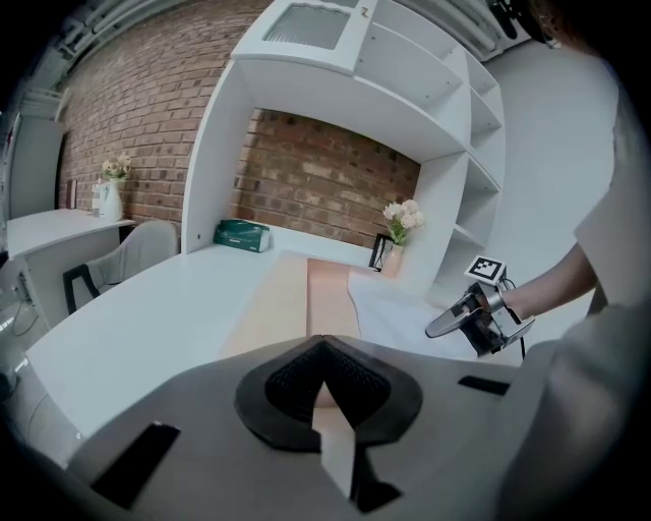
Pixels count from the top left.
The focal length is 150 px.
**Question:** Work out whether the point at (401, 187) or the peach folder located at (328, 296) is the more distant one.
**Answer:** point at (401, 187)

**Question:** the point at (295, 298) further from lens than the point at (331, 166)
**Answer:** Nope

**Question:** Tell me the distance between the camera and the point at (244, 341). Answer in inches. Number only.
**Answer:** 3.7

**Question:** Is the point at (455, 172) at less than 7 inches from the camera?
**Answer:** Nope

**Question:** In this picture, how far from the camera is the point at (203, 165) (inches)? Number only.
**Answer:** 10.9

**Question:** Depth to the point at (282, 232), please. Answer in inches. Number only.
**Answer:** 21.3

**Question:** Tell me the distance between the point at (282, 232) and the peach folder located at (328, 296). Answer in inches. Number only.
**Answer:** 13.0

